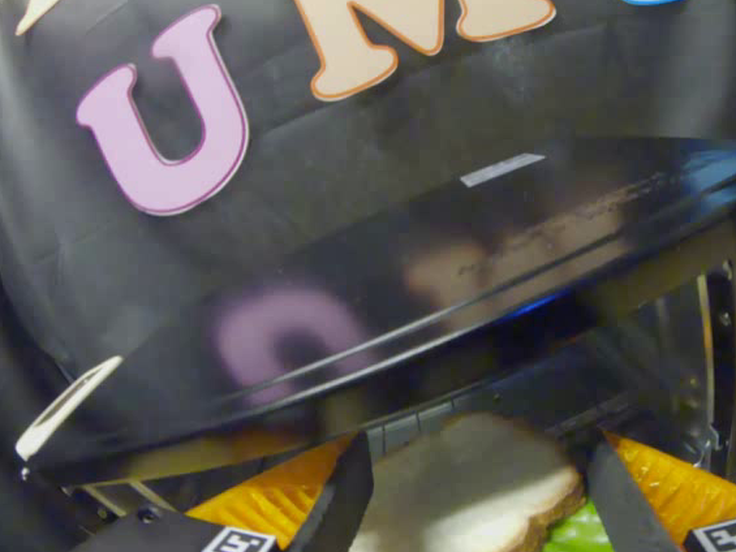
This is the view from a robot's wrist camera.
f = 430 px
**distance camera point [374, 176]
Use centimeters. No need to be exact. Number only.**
54

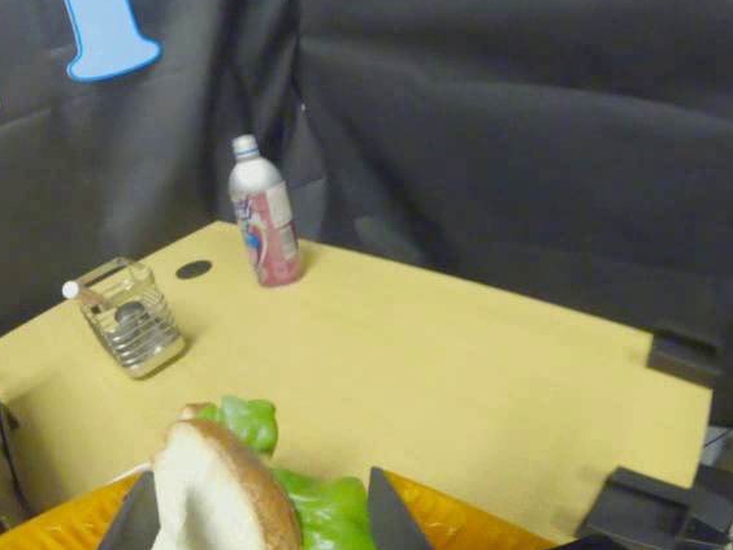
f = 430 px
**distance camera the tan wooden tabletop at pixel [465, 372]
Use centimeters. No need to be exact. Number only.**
35

